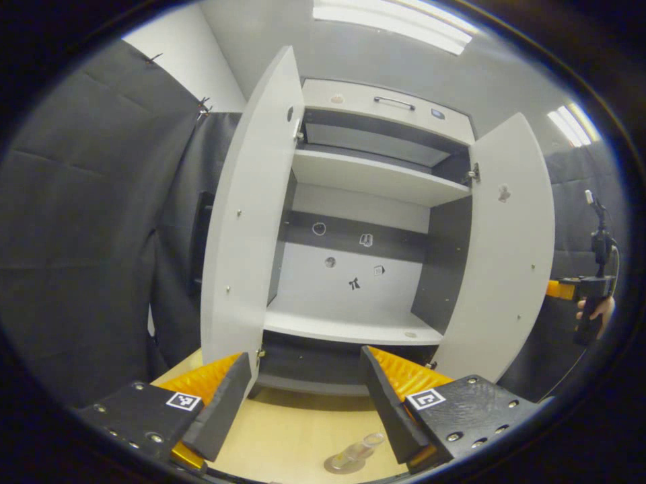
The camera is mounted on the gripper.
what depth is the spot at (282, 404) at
46.5 centimetres
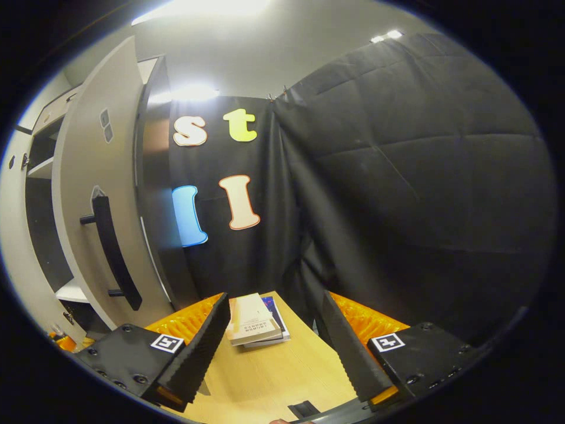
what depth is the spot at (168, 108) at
50.7 centimetres
